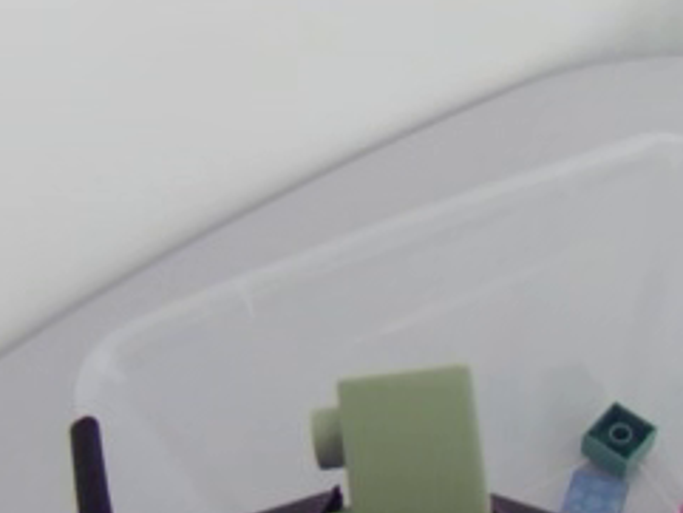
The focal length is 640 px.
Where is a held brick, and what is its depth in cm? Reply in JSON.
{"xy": [412, 477], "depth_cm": 9.2}
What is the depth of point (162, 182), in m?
0.524
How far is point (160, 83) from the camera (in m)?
0.471
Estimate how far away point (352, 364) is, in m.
0.264
